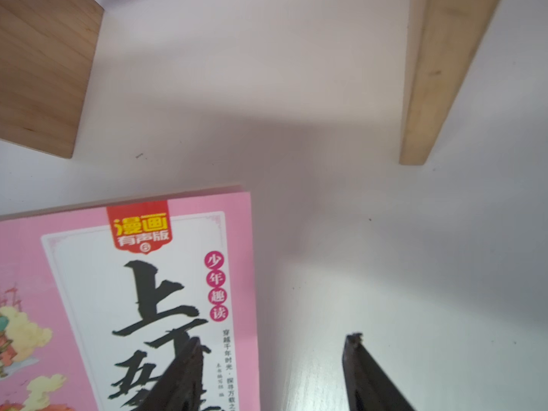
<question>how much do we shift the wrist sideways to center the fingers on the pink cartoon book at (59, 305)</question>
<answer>left by 0.099 m</answer>
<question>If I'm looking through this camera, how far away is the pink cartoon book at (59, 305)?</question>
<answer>0.120 m</answer>
